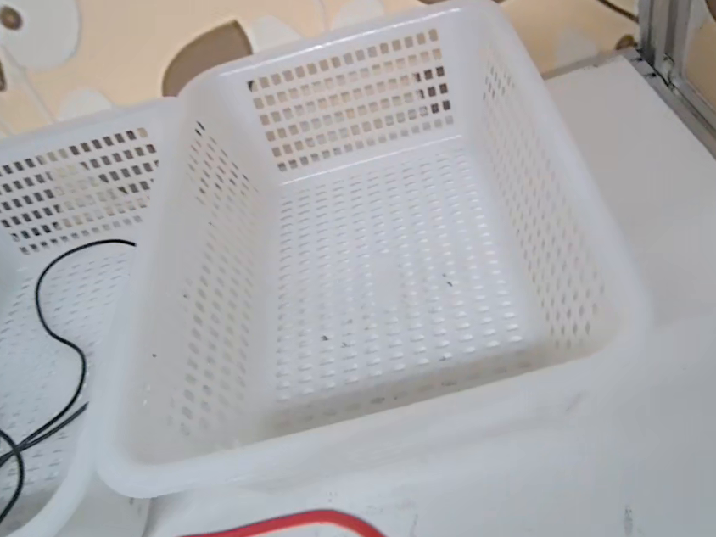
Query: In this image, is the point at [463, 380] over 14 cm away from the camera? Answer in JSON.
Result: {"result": true}
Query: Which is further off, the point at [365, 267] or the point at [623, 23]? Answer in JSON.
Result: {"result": "point at [623, 23]"}
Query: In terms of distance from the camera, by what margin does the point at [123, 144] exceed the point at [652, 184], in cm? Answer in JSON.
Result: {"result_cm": 10}
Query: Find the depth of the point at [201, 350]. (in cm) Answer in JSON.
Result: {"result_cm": 35}
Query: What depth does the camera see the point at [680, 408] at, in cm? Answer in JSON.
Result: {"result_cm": 30}
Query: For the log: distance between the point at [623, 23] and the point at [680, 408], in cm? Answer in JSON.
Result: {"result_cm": 39}
